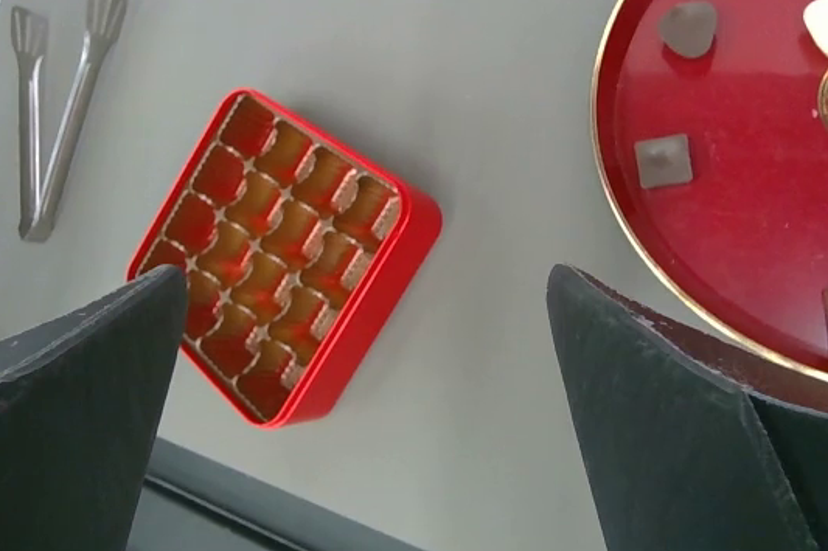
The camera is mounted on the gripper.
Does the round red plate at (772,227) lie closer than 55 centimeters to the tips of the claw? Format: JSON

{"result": true}

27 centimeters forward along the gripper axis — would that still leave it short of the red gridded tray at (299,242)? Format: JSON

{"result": false}

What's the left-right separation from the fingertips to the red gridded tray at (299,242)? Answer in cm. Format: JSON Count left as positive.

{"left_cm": 5.3}

